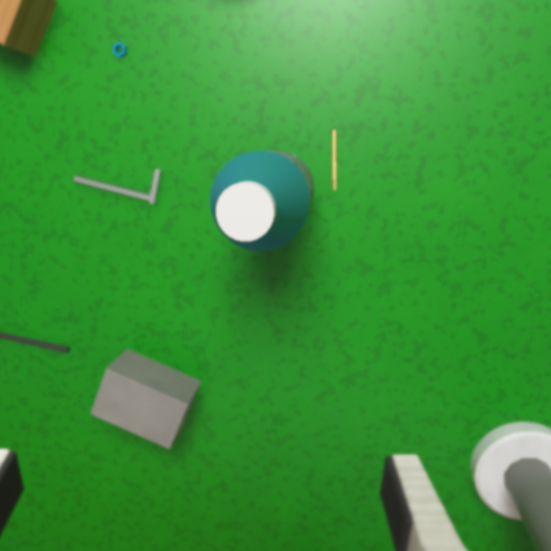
What depth would a depth sensor at the camera report for the cube located at column 3, row 6? Measure in cm.
=> 40.7 cm
From where this photo was taken, how far away is the block located at column 145, row 398? Measure in cm.
=> 46.6 cm
How far are the nut located at column 117, row 47 and the bottle located at column 256, row 204 from each other? Measure in cm.
=> 26.4 cm
What is the distance between the camera and the hex key located at column 125, row 189? Measure in cm.
=> 47.2 cm
Of the bottle located at column 256, row 204 and the surface at column 426, row 381, which lies nearer to the camera?
=> The bottle located at column 256, row 204
Is it the case that the surface at column 210, row 436 is closer to the camera than the surface at column 485, row 18? Yes or no?
=> No
